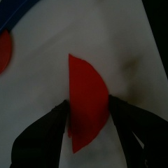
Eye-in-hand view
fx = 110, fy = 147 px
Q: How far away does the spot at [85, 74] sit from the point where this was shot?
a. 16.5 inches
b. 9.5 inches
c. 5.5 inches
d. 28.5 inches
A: c
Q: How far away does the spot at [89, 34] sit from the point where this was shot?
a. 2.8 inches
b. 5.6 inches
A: b
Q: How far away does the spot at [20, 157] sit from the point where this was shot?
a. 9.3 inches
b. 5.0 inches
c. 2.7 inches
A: c
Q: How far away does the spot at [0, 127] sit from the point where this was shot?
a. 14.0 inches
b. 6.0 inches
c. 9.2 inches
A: b
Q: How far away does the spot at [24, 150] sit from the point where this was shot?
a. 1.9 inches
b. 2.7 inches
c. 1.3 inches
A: b
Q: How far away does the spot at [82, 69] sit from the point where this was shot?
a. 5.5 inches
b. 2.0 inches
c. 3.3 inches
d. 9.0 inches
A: a
